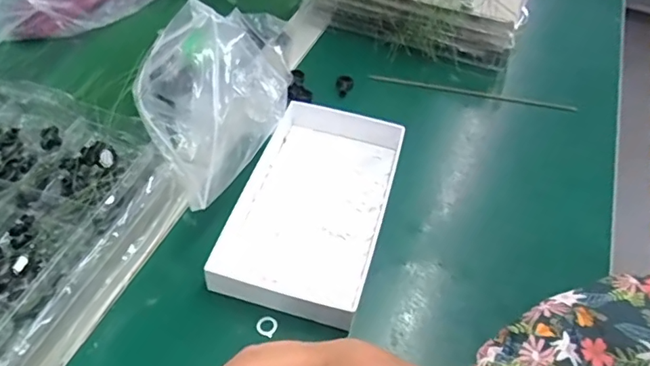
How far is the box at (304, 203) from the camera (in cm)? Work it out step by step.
Opposite edges: (333, 108), (274, 310)
Physical span ≈ 15.5 cm
Span in the image = sqrt((333 - 274)^2 + (310 - 108)^2) = 210 px
Focal length ≈ 530 px
Distance = focal length * physical span / span in the image = 530 * 15.5 / 210 = 39.1 cm
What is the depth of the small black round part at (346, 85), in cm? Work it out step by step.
Opposite edges: (343, 75), (343, 97)
Physical span ≈ 2.1 cm
Span in the image = 97 - 75 = 22 px
Distance = focal length * physical span / span in the image = 530 * 2.1 / 22 = 50.6 cm
